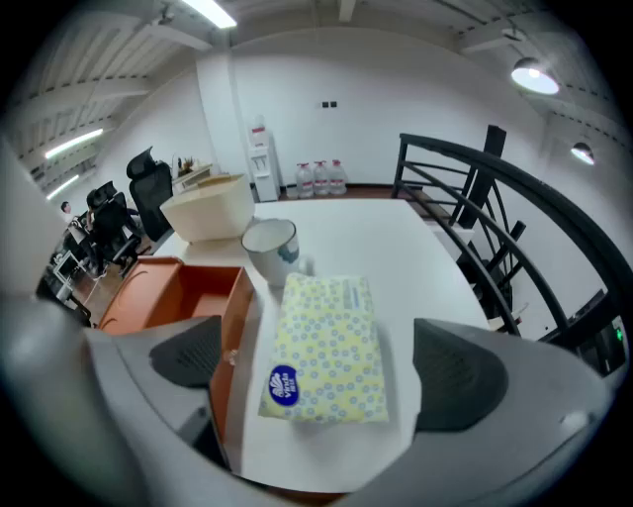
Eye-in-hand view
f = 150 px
From this vantage point, how far off is the spot at pixel (395,270)? Answer: The depth of the spot at pixel (395,270) is 263 mm.
Please tell me whether the cream divided container at pixel (210,206) or the spot at pixel (397,327) is farther from the camera. Answer: Looking at the cream divided container at pixel (210,206) and the spot at pixel (397,327), the one further back is the cream divided container at pixel (210,206).
Does the spot at pixel (394,164) fall at a range of less than 1000 mm from the camera? Reply YES or NO. Answer: NO
Can you see whether the spot at pixel (373,190) or the spot at pixel (336,122) is farther from the camera? Answer: Between the spot at pixel (336,122) and the spot at pixel (373,190), the one that lies farther from the camera is the spot at pixel (373,190).
